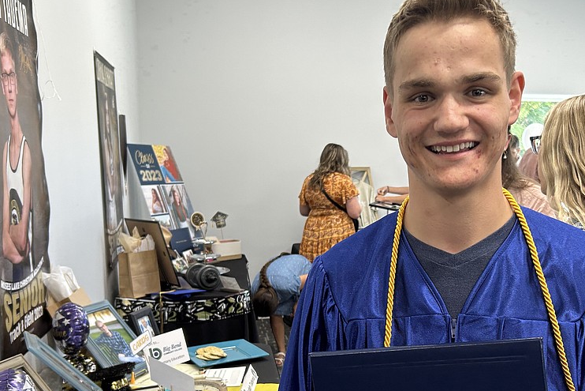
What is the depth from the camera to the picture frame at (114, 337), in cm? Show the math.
Edge pixels: (85, 306), (144, 372)
Physical size parallel to the image plane ≈ 32.2 cm
Apparent size = √((144 − 85)² + (372 − 306)²) = 89 px
Focal length ≈ 680 px
Depth = focal length × physical size ÷ apparent size = 680 × 32.2 ÷ 89 = 246.0 cm
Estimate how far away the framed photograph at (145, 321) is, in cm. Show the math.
Edge pixels: (127, 321), (156, 321)
Physical size parallel to the image plane ≈ 12.0 cm
Apparent size = 156 − 127 = 29 px
Depth = focal length × physical size ÷ apparent size = 680 × 12.0 ÷ 29 = 281.4 cm
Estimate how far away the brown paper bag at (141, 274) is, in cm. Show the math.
Edge pixels: (139, 251), (139, 297)
Physical size parallel to the image plane ≈ 25.3 cm
Apparent size = 297 − 251 = 46 px
Depth = focal length × physical size ÷ apparent size = 680 × 25.3 ÷ 46 = 374.0 cm
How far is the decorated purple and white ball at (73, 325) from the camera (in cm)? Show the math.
Edge pixels: (70, 302), (70, 355)
Physical size parallel to the image plane ≈ 17.2 cm
Apparent size = 355 − 302 = 53 px
Depth = focal length × physical size ÷ apparent size = 680 × 17.2 ÷ 53 = 220.7 cm
